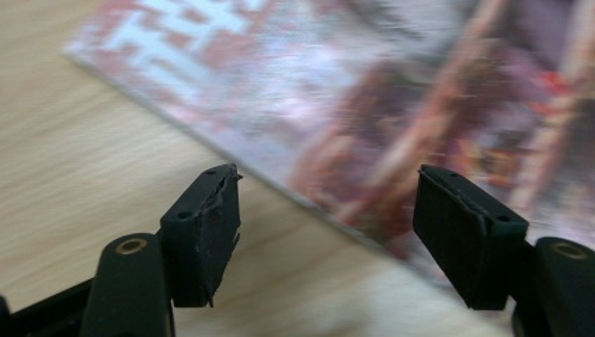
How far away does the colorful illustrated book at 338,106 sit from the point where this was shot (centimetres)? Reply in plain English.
Looking through the camera, the colorful illustrated book at 338,106 is about 12.3 cm away.
